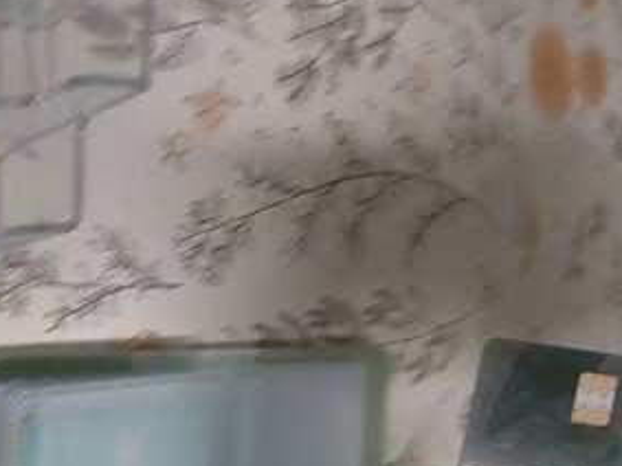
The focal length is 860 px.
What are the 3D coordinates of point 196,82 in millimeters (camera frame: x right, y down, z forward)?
(-30, -39, 222)

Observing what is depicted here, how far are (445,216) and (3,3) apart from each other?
17.8 centimetres

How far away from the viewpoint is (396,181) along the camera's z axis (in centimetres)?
28.8

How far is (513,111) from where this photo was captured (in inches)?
13.59

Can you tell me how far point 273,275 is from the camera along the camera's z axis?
0.244 metres

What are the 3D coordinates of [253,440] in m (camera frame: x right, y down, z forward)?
(-0.016, 0.057, 0.233)

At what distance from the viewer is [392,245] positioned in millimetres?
287

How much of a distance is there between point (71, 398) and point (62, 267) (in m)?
0.030

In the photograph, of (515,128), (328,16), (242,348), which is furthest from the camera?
(515,128)

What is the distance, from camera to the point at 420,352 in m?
0.300

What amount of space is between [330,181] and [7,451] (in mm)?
128

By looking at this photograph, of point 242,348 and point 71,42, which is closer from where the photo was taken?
point 71,42

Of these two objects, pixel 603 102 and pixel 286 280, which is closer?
pixel 286 280

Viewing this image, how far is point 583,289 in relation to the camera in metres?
0.394

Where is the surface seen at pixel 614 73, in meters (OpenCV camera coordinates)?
(0.141, -0.075, 0.416)

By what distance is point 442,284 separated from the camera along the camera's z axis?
0.310 meters

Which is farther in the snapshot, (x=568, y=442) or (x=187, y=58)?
(x=187, y=58)

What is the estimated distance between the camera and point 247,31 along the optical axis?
9.27 inches

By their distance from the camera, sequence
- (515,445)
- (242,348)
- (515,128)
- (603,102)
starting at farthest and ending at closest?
(603,102) → (515,128) → (242,348) → (515,445)

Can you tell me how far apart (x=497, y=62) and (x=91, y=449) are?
22.2 centimetres

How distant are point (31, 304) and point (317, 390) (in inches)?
3.95

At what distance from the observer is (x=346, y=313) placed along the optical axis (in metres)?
0.270

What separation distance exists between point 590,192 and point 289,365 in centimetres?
20.7
